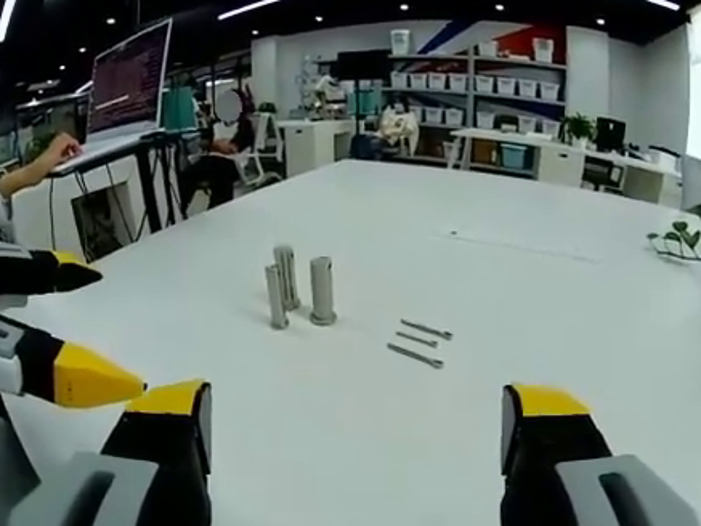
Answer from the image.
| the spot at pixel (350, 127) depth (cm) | 398.4 |
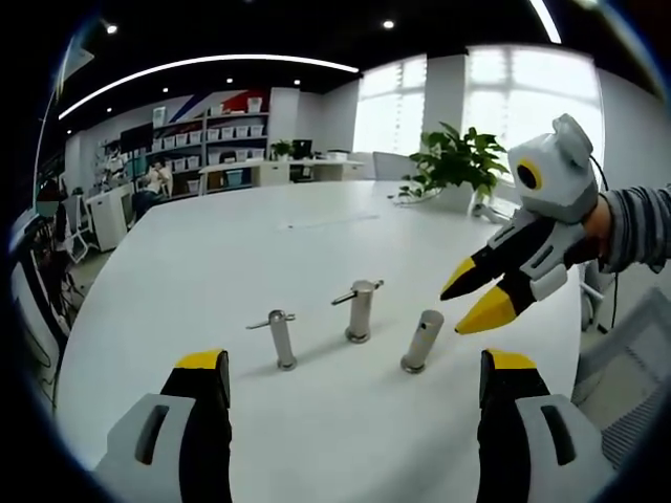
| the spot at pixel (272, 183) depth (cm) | 261.6 |
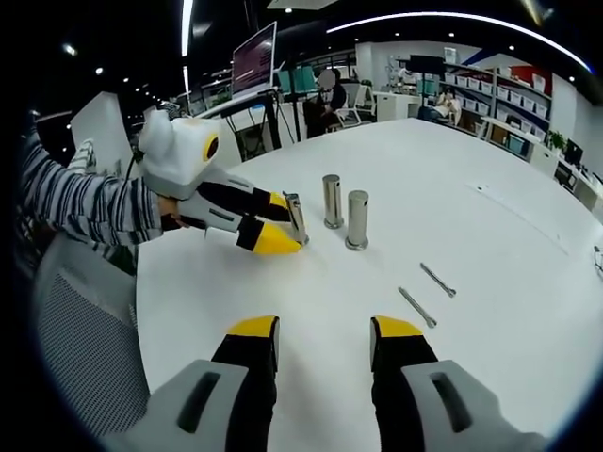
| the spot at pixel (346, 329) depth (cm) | 15.2 |
